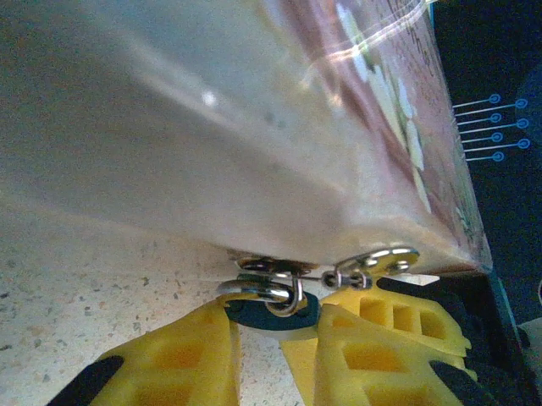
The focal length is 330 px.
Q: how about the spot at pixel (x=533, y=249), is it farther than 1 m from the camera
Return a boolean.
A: false
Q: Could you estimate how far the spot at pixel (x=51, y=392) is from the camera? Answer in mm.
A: Estimated at 108 mm.
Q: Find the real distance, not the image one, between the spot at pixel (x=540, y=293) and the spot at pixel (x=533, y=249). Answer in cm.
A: 7.5 cm
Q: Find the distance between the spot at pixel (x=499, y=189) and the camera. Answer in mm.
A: The depth is 605 mm.
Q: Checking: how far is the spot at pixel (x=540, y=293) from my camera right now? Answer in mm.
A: That's 560 mm.
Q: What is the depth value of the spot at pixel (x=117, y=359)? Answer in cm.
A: Somewhere near 6.3 cm.
